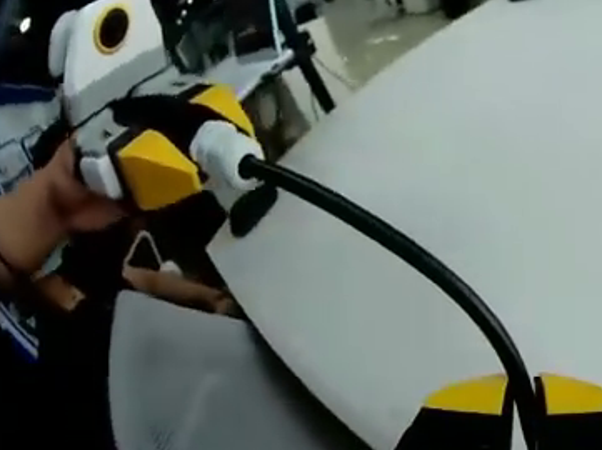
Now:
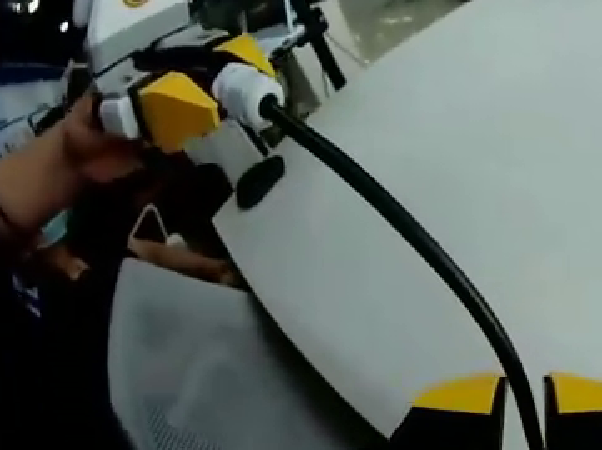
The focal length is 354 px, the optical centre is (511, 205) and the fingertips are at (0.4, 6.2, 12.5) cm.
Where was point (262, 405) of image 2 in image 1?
[264, 432]
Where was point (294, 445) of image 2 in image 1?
out of view
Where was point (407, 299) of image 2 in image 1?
[403, 322]
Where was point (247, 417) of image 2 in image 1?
[249, 443]
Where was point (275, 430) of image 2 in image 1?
out of view
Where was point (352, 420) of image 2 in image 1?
[349, 443]
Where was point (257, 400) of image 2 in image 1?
[258, 427]
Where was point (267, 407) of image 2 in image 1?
[269, 434]
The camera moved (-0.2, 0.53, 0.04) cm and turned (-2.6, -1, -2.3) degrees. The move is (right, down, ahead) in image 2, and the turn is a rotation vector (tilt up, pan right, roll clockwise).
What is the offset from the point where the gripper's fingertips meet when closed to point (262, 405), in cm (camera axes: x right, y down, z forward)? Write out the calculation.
Match in image 1: (264, 432)
Lens distortion: too large to triangulate
Estimated depth ≈ 20.1 cm
Right of the camera ≈ -20.4 cm
Down from the camera ≈ 16.5 cm
From the fingertips = (right, down, depth) - fingertips = (-20.4, 16.5, 20.1) - (0.4, 6.2, 12.5) = (-20.8, 10.3, 7.6) cm
Would closing now pinch that exact spot? no
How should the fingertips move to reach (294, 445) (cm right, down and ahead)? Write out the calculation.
Match in image 1: out of view, so can't triangulate
Estimated depth ≈ 18.5 cm
Right of the camera ≈ -16.6 cm
Down from the camera ≈ 18.5 cm
From the fingertips = (right, down, depth) - fingertips = (-16.6, 18.5, 18.5) - (0.4, 6.2, 12.5) = (-17.0, 12.3, 6.0) cm
Would closing now pinch that exact spot? no
